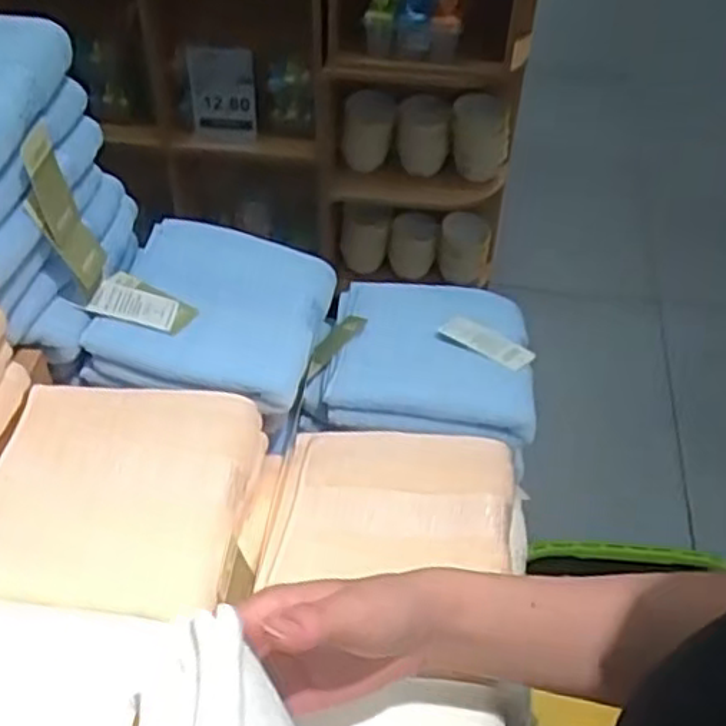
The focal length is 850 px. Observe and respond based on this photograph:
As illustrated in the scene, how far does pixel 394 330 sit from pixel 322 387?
0.084m

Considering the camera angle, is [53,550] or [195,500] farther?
[195,500]

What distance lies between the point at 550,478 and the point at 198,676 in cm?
200.5

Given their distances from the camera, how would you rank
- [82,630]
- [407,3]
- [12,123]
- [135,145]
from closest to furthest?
[82,630] → [12,123] → [407,3] → [135,145]

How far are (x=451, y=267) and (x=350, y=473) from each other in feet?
5.053

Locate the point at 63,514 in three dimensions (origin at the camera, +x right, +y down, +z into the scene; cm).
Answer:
(-17.9, 9.2, 49.3)

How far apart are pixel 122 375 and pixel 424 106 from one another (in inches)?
51.95

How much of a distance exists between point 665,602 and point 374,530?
0.649 feet

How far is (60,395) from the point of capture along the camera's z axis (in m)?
0.581

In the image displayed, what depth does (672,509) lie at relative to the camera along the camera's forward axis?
213.0 centimetres

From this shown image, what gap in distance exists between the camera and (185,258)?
73.6 centimetres

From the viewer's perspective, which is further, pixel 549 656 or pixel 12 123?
pixel 12 123

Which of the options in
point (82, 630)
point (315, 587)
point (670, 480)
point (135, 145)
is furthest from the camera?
point (670, 480)

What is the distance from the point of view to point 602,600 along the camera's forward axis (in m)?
0.431

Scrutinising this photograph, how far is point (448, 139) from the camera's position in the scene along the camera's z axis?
1828 mm

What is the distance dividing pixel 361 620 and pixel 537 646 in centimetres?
11.1

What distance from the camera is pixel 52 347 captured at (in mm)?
615

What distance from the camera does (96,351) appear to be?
0.624 m

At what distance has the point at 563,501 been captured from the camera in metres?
2.174

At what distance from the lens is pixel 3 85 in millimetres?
547

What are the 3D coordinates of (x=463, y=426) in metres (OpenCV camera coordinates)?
(0.077, 0.051, 0.662)

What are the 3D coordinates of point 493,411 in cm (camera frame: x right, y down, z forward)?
(10.0, 4.0, 66.5)

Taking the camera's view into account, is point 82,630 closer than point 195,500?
Yes
